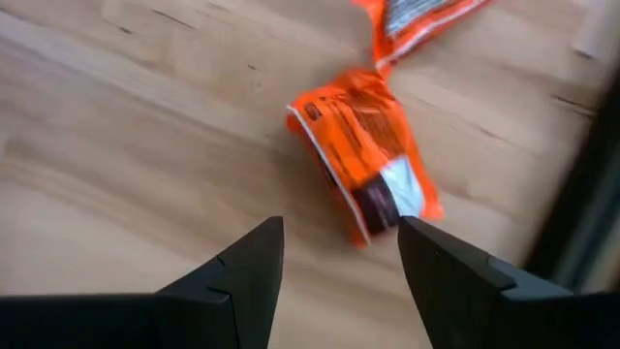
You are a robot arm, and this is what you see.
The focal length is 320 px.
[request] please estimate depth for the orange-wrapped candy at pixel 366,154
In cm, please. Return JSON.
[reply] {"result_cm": 13.8}
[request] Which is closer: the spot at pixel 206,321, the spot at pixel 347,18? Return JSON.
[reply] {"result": "spot at pixel 206,321"}
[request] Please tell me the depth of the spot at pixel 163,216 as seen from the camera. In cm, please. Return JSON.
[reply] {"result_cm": 15.8}
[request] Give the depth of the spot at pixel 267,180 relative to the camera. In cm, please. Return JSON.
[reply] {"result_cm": 16.0}
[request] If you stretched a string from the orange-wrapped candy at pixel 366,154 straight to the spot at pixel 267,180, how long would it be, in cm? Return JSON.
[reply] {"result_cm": 5.3}
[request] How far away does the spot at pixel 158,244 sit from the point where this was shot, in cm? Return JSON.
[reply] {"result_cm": 15.9}
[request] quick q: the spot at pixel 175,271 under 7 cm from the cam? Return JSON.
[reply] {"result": false}
